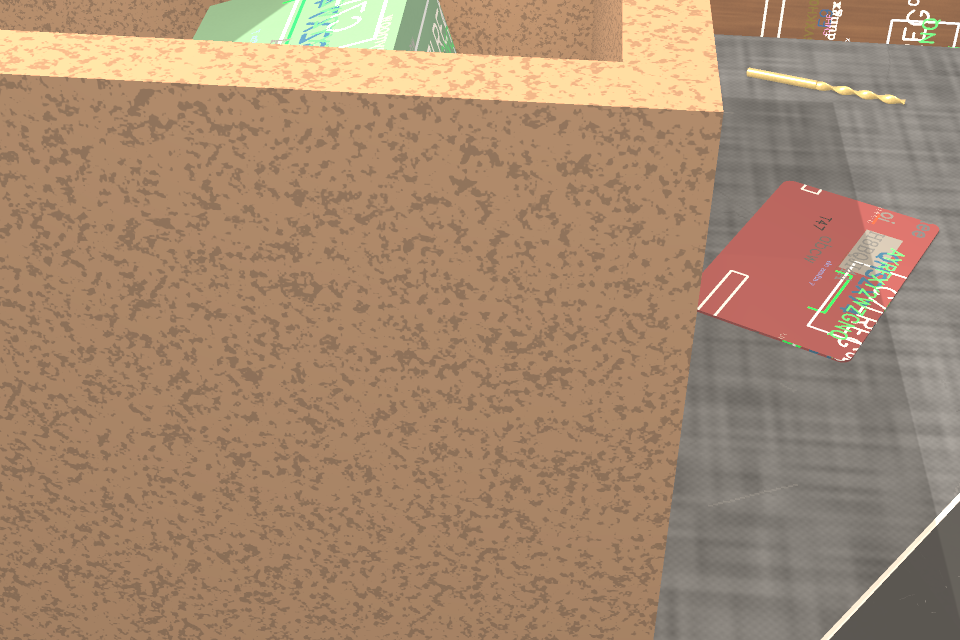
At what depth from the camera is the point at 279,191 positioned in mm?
194

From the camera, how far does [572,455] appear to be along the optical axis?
0.217 metres

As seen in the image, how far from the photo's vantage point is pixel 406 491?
224 millimetres

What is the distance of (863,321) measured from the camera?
435 mm

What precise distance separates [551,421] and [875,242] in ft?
0.930

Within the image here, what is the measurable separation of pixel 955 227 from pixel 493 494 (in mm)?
304

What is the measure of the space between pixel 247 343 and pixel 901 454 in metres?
0.232

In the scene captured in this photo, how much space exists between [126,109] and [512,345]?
6.1 cm

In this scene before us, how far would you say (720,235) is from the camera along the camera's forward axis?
47.3cm

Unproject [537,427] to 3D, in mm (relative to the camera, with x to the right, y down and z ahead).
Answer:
(8, 16, 214)

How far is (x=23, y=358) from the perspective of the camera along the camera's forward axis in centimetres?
21.4

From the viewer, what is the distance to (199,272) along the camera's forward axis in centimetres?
20.3

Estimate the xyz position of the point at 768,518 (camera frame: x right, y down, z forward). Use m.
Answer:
(0.072, 0.050, 0.368)

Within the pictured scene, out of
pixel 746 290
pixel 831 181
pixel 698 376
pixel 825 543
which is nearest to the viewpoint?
pixel 825 543

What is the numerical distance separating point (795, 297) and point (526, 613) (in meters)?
0.231

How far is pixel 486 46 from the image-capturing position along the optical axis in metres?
0.450

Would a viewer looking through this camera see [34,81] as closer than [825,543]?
Yes

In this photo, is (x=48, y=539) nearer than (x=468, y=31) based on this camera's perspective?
Yes

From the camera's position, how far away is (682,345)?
0.668 feet

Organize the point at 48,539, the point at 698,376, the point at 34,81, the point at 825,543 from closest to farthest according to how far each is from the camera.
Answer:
the point at 34,81, the point at 48,539, the point at 825,543, the point at 698,376

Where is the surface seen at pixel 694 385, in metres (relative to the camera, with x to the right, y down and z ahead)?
(0.060, 0.018, 0.410)

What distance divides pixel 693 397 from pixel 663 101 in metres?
0.230

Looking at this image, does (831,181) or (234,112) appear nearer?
(234,112)
